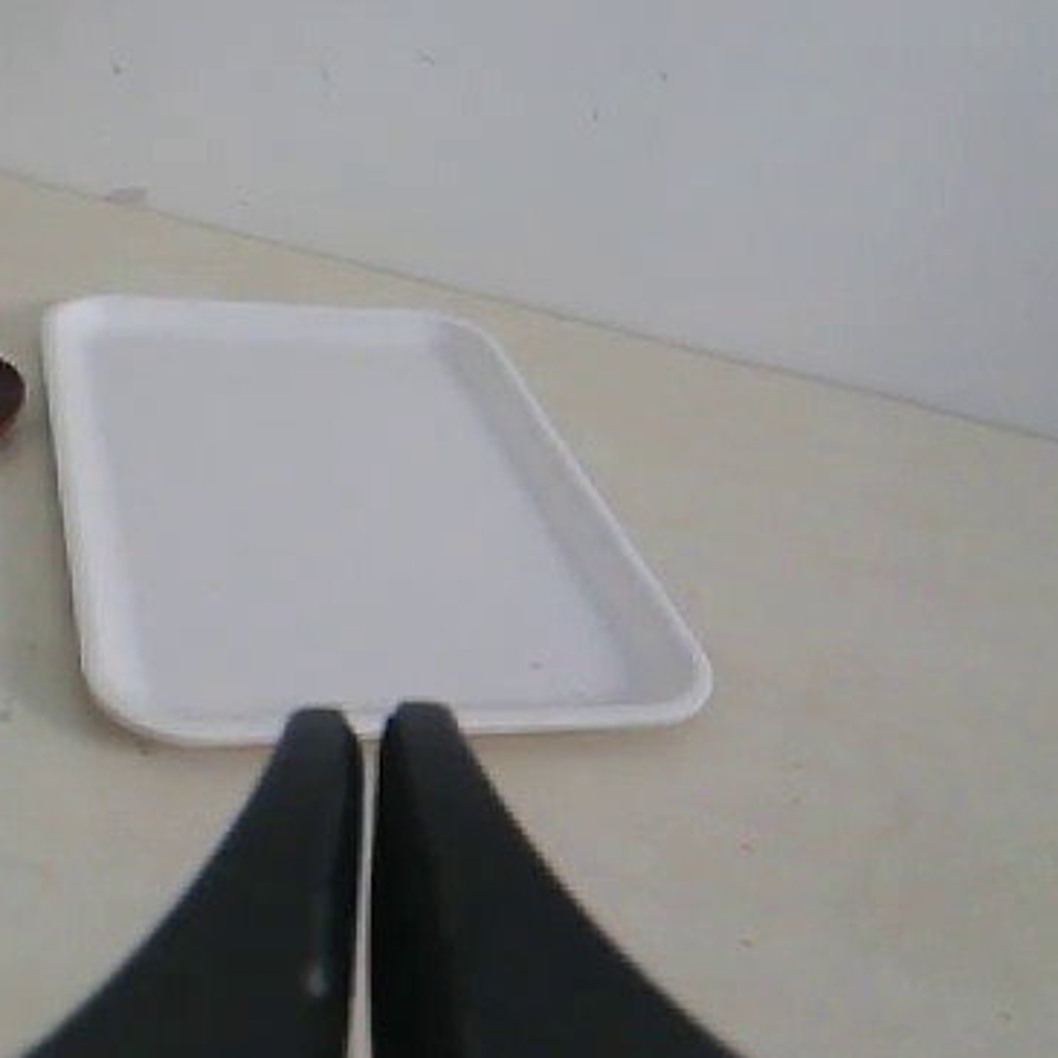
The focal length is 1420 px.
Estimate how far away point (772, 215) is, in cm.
65.3
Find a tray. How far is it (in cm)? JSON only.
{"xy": [326, 502], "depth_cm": 51.3}
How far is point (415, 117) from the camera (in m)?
0.663
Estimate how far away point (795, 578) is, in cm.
53.4
